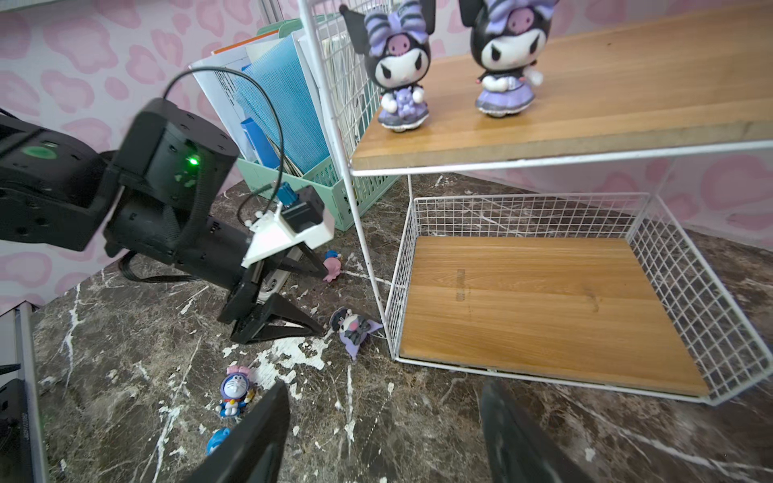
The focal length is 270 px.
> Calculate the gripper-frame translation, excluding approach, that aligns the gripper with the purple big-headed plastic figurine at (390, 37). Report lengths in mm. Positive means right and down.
[+2, -114]
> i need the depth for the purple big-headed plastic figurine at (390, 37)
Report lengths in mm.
138
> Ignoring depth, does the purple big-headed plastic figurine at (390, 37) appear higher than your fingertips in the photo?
yes
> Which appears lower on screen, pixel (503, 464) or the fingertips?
pixel (503, 464)
